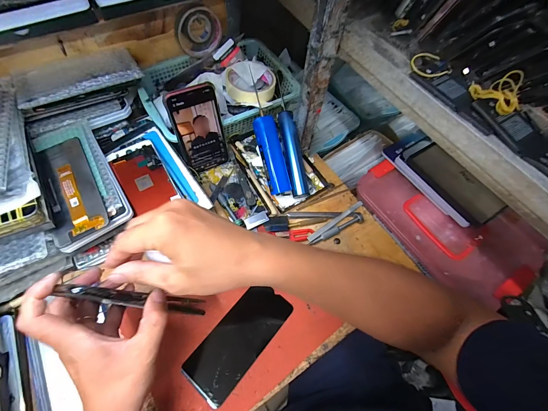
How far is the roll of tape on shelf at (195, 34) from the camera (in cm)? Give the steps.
Edges: (198, 4), (198, 58)
Physical size ~ 9.9 cm
Apparent size = 58 - 4 = 54 px
Focal length ~ 270 px
Depth = focal length * physical size / apparent size = 270 * 9.9 / 54 = 49.5 cm
